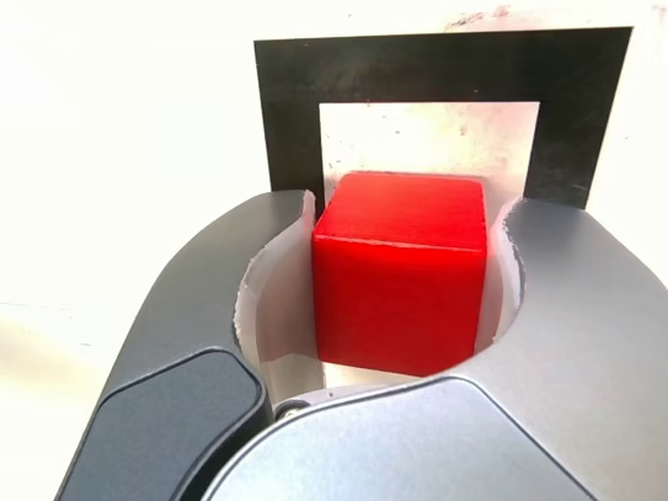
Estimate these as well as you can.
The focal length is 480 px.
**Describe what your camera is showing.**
A red cube sits between two grey gripper jaws, with a black square outline on a bright white surface behind it.

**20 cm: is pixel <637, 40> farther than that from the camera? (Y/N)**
N

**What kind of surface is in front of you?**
A bright white surface with some smudges

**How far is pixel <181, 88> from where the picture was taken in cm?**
14.6 cm

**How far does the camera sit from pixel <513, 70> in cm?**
12.9 cm

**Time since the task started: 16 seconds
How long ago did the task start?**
The task started 16 seconds ago.

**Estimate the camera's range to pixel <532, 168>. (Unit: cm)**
14.3 cm

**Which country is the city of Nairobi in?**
Nairobi is in Kenya.

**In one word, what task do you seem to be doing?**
Grasping

